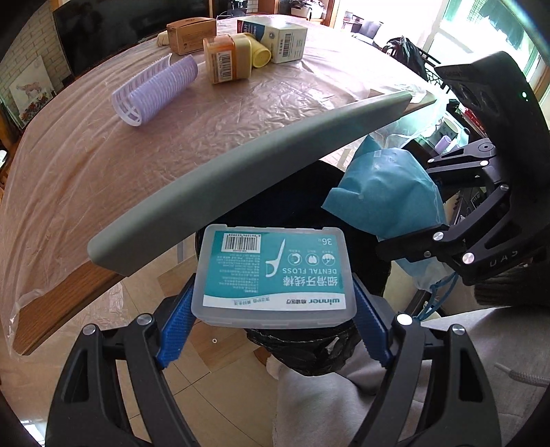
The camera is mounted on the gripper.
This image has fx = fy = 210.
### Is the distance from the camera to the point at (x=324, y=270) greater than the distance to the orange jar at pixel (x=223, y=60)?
no

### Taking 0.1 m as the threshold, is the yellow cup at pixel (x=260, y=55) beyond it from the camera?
yes

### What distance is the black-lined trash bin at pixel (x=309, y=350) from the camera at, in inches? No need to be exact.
The black-lined trash bin at pixel (x=309, y=350) sits about 7 in away.

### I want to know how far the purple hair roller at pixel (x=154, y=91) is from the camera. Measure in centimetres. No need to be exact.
The purple hair roller at pixel (x=154, y=91) sits about 11 cm away.

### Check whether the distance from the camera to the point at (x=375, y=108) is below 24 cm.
yes

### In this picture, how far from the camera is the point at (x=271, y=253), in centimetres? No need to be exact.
Around 11 cm.

